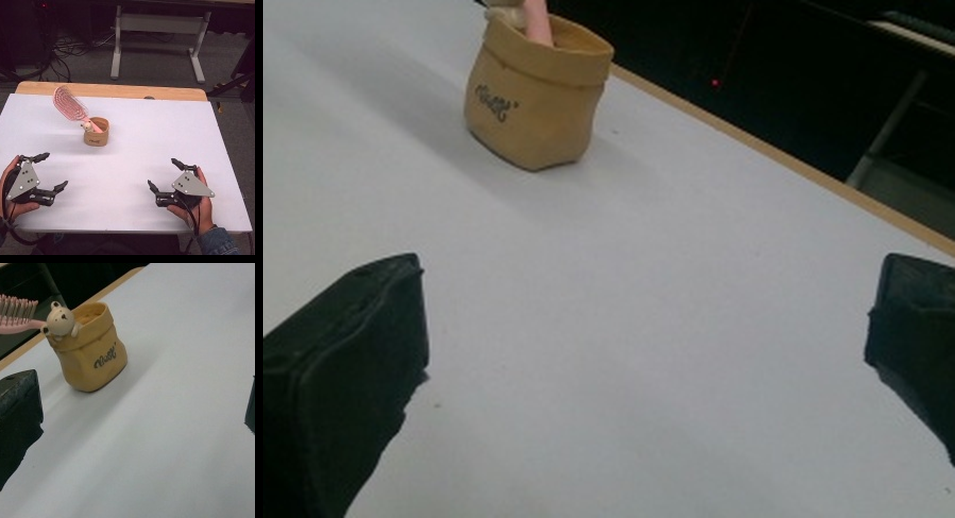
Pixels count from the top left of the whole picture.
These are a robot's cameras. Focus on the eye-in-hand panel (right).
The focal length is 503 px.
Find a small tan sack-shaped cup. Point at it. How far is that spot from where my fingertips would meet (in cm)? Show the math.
Where the fingertips would meet: at (645, 271), depth ≈ 11.2 cm
Small tan sack-shaped cup: at (538, 90), depth ≈ 28.1 cm
Ahead = object depth - fingertip depth = 28.1 - 11.2 = 16.9 cm
Right of the fingertips ≈ -4.6 cm
Down from the fingertips ≈ -9.1 cm
Straight-line distance = sqrt(ahead^2 + right^2 + down^2) = sqrt(16.9^2 + (-4.6)^2 + (-9.1)^2) = 19.7 cm
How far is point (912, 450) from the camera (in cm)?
20.7
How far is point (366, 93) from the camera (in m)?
0.337
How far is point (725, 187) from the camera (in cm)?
37.1
